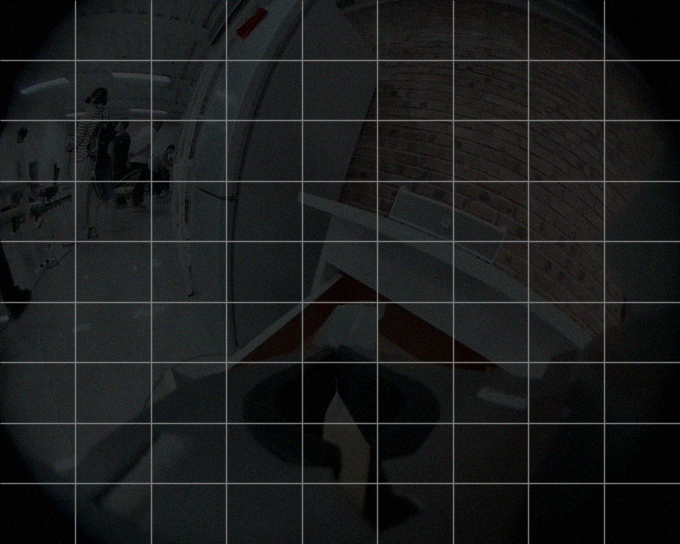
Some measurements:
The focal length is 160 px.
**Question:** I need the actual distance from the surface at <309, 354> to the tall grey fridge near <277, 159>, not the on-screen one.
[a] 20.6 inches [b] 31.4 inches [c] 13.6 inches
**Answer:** a

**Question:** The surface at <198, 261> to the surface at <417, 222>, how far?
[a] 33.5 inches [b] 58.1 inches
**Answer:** a

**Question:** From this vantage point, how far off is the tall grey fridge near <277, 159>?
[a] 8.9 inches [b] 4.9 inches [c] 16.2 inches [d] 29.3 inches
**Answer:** c

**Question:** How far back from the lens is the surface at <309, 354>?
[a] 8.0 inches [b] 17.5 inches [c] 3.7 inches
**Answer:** c

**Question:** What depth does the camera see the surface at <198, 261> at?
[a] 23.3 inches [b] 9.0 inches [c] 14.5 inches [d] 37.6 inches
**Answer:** a

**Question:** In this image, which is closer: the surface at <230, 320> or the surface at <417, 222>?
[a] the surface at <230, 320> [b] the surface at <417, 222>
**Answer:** b

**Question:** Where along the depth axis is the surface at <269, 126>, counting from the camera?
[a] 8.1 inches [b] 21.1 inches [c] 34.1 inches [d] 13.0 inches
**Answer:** d

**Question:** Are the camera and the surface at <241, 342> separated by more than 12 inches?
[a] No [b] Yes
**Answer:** b

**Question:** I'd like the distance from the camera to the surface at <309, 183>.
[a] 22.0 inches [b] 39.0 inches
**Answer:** a

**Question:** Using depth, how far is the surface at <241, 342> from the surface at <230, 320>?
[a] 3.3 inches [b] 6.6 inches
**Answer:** b

